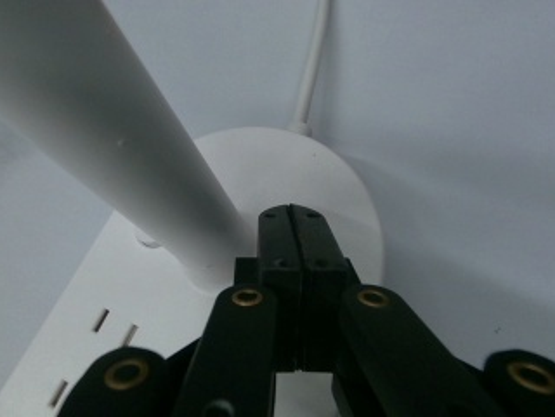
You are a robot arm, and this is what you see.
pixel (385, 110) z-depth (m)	0.166
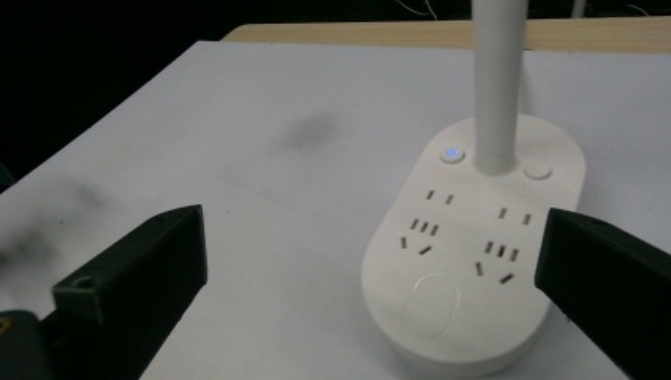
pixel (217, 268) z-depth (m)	0.275
